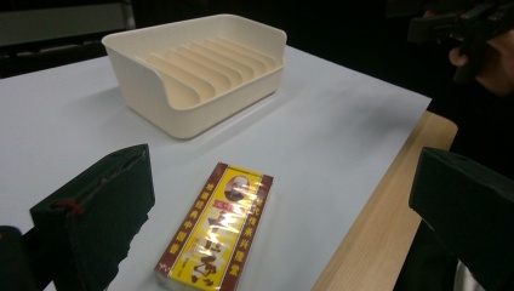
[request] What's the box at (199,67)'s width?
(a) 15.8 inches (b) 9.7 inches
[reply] (b)
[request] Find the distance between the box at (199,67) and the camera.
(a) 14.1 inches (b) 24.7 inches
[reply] (a)
